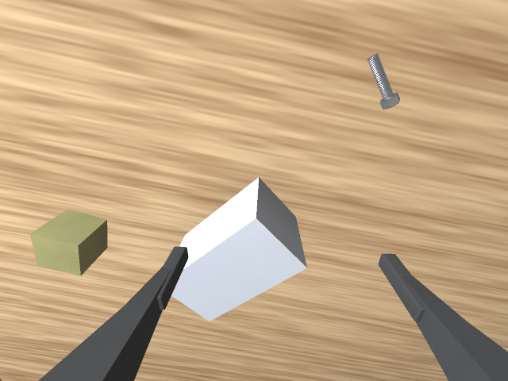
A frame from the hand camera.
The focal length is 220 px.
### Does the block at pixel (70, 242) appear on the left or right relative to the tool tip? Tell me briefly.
Pretty sure it's left.

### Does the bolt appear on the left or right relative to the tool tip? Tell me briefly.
Pretty sure it's right.

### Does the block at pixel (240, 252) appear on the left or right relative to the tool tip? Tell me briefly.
Pretty sure it's left.

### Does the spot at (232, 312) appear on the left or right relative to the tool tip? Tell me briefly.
Pretty sure it's left.

